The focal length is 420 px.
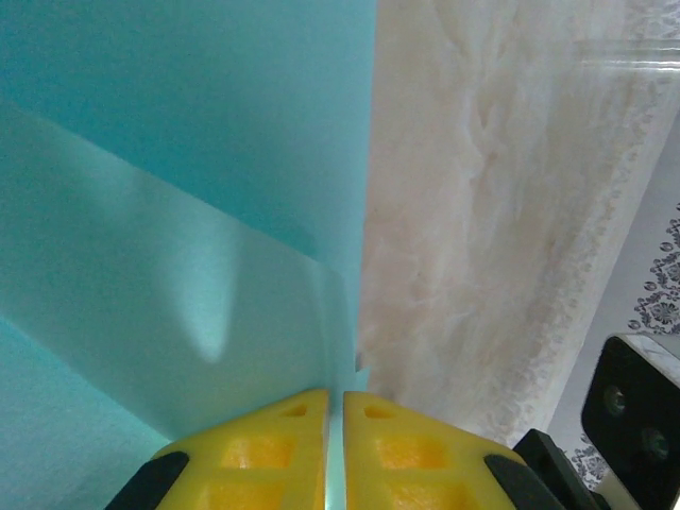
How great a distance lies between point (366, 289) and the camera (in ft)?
0.373

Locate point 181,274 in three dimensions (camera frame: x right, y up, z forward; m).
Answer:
(-0.024, -0.003, 0.067)

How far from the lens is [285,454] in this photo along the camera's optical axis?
0.235 ft

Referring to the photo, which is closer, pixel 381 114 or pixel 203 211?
pixel 203 211

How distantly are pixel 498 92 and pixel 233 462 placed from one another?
13.2cm

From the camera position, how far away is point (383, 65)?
9.1cm

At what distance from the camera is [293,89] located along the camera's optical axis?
76 mm

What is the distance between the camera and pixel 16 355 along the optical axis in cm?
5.4

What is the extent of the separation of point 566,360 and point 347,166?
49.8cm

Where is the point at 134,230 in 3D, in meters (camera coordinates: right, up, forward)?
(-0.029, 0.004, 0.060)

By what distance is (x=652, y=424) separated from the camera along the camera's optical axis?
122 mm

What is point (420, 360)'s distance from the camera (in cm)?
15.7

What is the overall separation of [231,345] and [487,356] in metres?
0.181

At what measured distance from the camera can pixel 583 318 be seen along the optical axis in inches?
18.75

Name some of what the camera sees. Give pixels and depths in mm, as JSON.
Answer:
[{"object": "paper", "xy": [181, 213], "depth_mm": 65}]

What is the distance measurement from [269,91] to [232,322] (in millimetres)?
42

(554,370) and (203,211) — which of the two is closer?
(203,211)

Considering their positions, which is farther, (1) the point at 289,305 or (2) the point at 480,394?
(2) the point at 480,394
